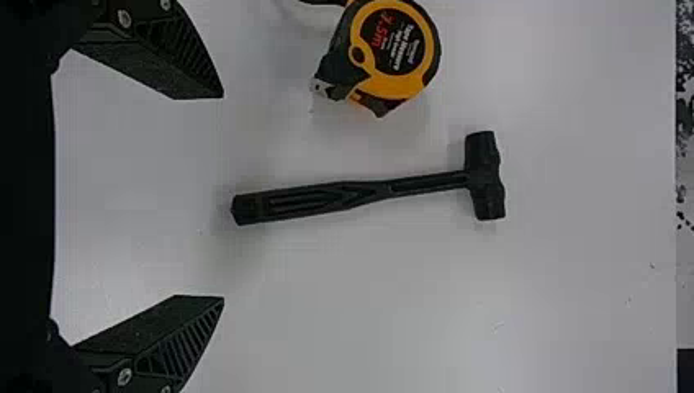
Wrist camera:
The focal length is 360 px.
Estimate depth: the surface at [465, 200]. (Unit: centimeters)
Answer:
About 29.3cm
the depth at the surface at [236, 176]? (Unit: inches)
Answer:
About 9.5in
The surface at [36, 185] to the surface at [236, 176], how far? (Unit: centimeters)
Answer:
About 14.9cm
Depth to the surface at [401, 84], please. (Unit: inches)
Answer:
About 9.2in
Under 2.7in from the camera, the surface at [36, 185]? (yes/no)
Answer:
No
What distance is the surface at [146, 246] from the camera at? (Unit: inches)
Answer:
About 8.8in
